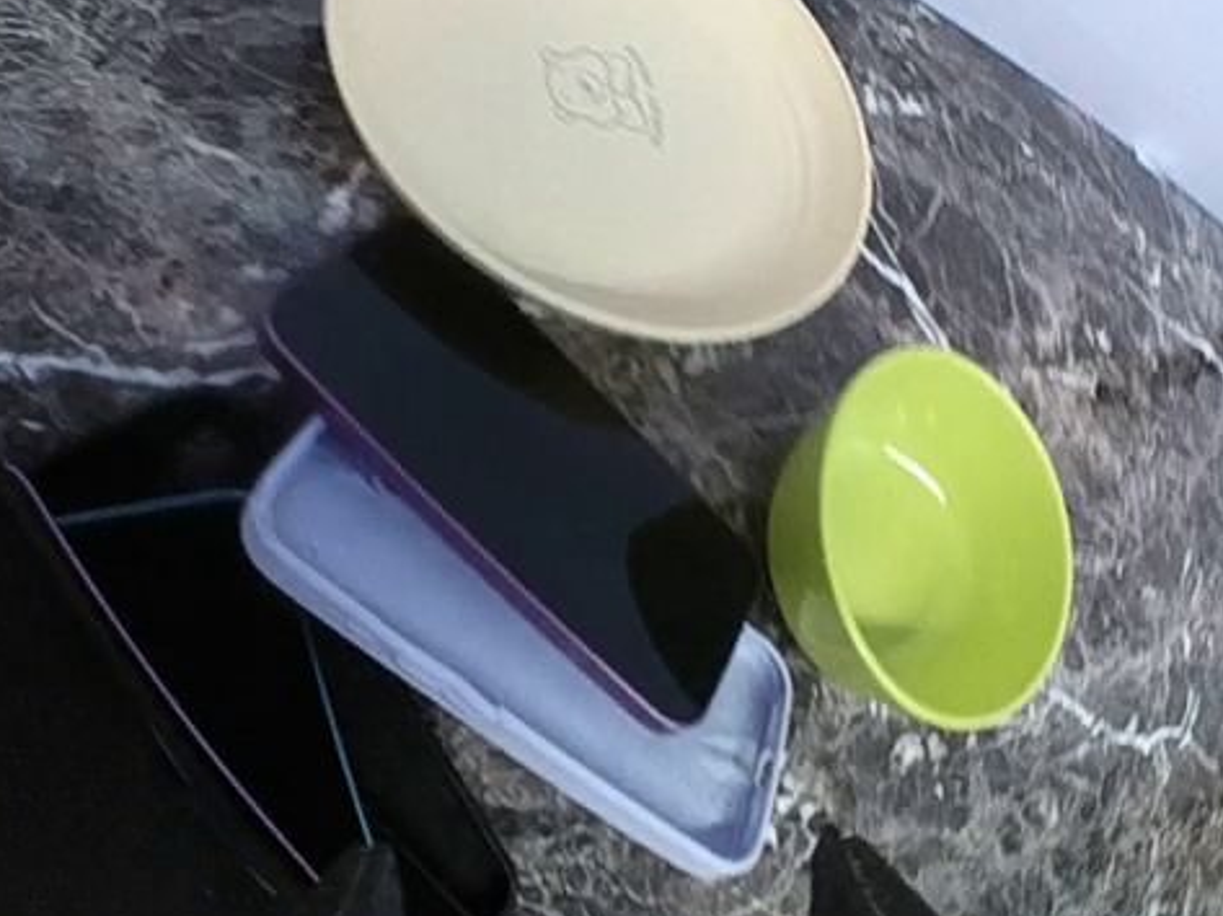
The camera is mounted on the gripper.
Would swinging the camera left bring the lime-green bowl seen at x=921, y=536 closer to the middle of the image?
no
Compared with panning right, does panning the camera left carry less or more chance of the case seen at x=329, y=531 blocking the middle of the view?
more
